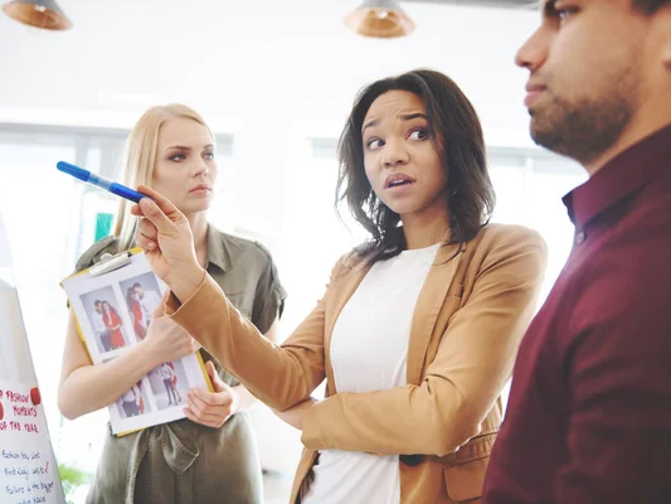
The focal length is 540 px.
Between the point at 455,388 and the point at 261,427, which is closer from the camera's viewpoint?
the point at 455,388

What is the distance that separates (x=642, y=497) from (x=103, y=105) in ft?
11.0

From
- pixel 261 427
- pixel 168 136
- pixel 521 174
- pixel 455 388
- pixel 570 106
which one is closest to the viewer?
pixel 570 106

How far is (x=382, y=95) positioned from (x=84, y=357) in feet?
2.86

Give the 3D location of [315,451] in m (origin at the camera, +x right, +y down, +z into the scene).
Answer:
(-0.04, 0.35, 0.96)

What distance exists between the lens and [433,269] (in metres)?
0.93

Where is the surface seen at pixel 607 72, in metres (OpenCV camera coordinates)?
(0.25, -0.17, 0.52)

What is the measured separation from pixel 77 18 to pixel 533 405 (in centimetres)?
341

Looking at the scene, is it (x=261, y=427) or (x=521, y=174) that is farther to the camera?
(x=521, y=174)

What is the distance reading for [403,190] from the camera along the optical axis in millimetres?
972

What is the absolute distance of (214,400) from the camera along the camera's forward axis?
1.12 m

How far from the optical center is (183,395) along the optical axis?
1.14m

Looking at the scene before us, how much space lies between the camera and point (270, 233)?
314 centimetres

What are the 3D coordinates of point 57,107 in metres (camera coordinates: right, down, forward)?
(-1.64, -0.85, 3.15)

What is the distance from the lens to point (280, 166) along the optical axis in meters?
3.24

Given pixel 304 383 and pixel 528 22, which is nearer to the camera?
pixel 304 383

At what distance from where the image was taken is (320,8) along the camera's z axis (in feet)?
10.4

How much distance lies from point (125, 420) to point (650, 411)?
42.2 inches

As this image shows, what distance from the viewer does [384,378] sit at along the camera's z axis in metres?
0.90

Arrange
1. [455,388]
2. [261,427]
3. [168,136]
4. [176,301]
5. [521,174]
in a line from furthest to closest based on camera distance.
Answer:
[521,174]
[261,427]
[168,136]
[176,301]
[455,388]

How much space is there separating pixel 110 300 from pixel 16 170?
8.84 ft

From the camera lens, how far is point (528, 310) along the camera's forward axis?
86 cm

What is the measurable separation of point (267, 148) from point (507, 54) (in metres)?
1.58
